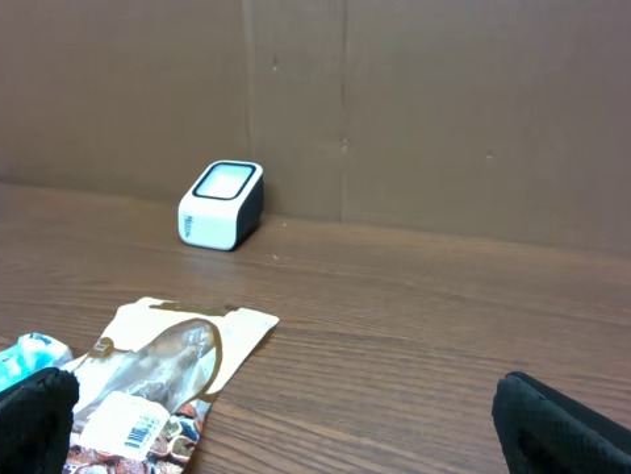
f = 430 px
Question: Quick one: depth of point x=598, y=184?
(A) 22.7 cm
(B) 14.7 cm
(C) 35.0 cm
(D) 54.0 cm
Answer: (D) 54.0 cm

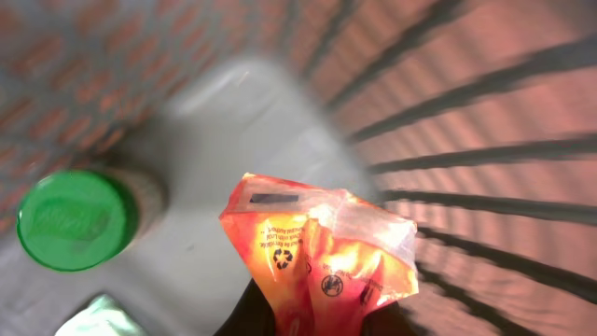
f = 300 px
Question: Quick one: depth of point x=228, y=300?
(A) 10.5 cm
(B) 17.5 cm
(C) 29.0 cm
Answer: (C) 29.0 cm

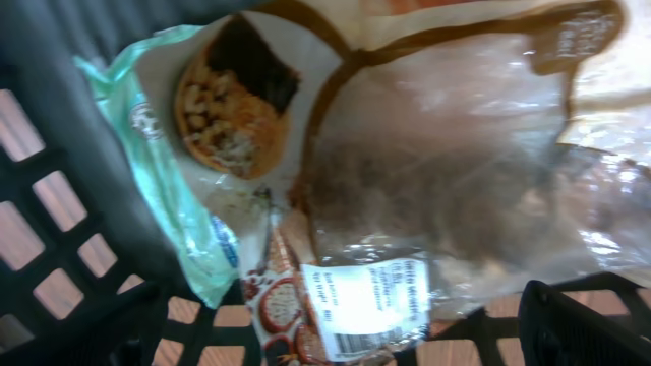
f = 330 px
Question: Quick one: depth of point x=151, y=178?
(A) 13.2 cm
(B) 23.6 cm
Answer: (A) 13.2 cm

